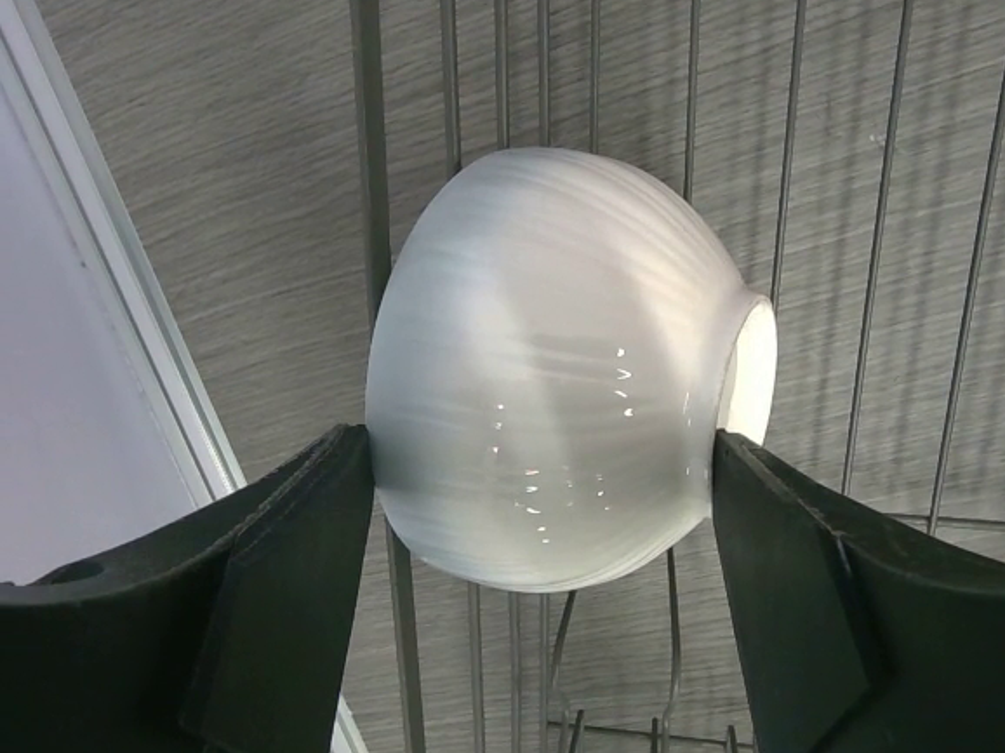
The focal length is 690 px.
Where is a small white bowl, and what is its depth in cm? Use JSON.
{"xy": [546, 374], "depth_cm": 13.2}
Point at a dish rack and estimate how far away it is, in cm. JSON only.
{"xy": [974, 287], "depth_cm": 22.7}
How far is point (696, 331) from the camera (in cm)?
13.9
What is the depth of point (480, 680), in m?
0.31
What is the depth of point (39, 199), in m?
0.30
